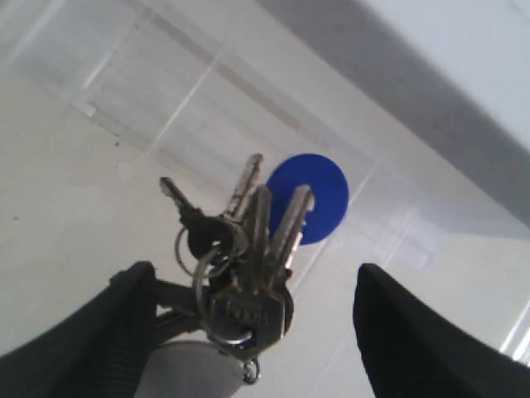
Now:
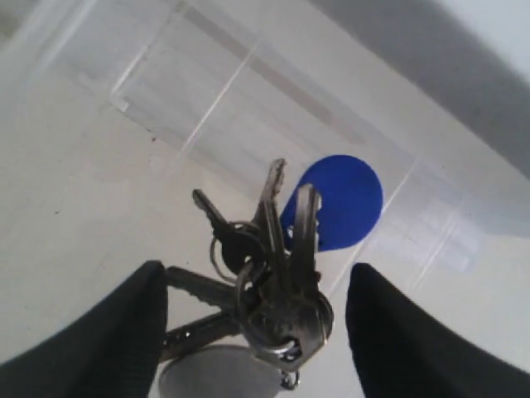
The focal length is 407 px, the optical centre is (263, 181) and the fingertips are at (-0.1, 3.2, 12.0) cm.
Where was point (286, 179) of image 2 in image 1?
[260, 175]
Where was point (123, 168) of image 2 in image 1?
[89, 173]
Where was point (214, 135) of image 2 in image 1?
[184, 140]
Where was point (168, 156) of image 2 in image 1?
[135, 159]
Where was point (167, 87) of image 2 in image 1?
[134, 91]
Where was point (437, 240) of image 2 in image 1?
[396, 238]
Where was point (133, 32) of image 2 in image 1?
[98, 37]
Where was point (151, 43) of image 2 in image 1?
[117, 48]
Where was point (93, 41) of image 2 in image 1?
[57, 44]
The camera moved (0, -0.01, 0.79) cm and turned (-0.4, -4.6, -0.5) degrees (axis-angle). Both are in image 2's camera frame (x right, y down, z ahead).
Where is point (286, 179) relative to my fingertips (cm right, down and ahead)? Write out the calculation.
In image 1: (260, 175)
Lens distortion: small
Corrected for the turn = (260, 175) rotated by (0.4, 4.6, 0.5) degrees = (293, 172)
Disparity in x = 293 − 286 = 7 px, too small to triangulate
Depth by eye ≈ 29.4 cm
Right of the camera = (x − centre x) × depth / focal length = (286 − 263) × 29.4 / 407 = 1.7 cm
Down from the camera = (y − centre y) × depth / focal length = (179 − 181) × 29.4 / 407 = -0.1 cm
From the fingertips = (right, down, depth) − fingertips = (1.7, -0.1, 29.4) − (-0.1, 3.2, 12.0) = (1.8, -3.3, 17.4) cm
If I closed now, would that point be between the fingertips? no
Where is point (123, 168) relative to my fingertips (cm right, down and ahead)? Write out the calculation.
In image 1: (89, 173)
Lens distortion: small
Corrected for the turn = (89, 173) rotated by (0.4, 4.6, 0.5) degrees = (127, 169)
Disparity in x = 127 − 123 = 4 px, too small to triangulate
Depth by eye ≈ 26.3 cm
Right of the camera = (x − centre x) × depth / focal length = (123 − 263) × 26.3 / 407 = -9.0 cm
Down from the camera = (y − centre y) × depth / focal length = (168 − 181) × 26.3 / 407 = -0.8 cm
From the fingertips = (right, down, depth) − fingertips = (-9.0, -0.8, 26.3) − (-0.1, 3.2, 12.0) = (-8.9, -4.0, 14.3) cm
If I closed now, would that point be between the fingertips? no
